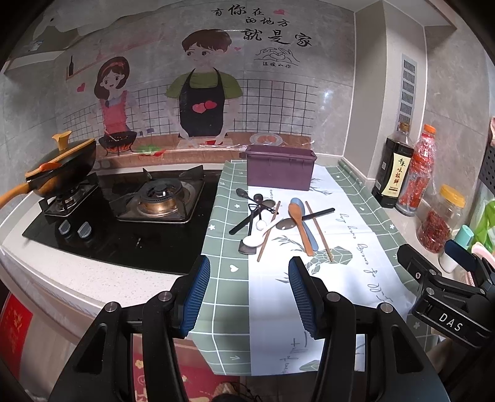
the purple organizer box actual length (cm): 18.2
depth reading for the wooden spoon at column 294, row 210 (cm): 42.6
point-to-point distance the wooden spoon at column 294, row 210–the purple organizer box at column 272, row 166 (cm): 14.8
